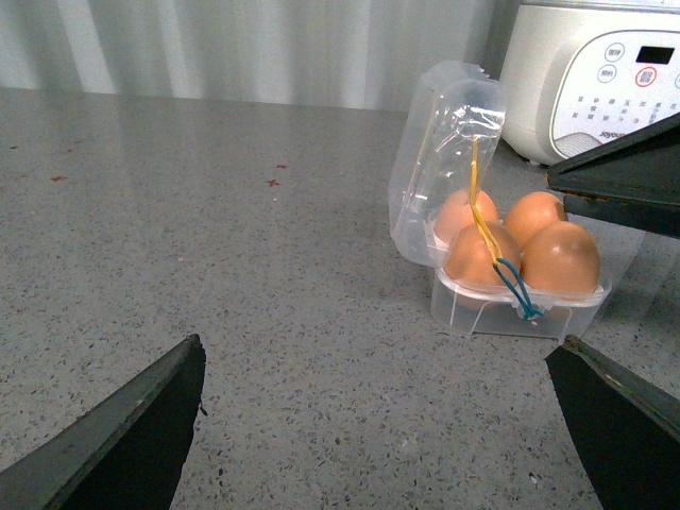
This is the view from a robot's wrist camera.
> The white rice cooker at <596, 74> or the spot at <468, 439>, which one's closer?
spot at <468, 439>
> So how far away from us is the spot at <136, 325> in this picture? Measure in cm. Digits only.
24.1
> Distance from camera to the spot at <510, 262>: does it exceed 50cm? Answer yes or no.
No
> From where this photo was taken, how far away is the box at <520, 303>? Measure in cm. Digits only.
22.5
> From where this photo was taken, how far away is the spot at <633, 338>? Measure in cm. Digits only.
25.4
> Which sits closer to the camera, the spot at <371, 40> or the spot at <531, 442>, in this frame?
spot at <531, 442>
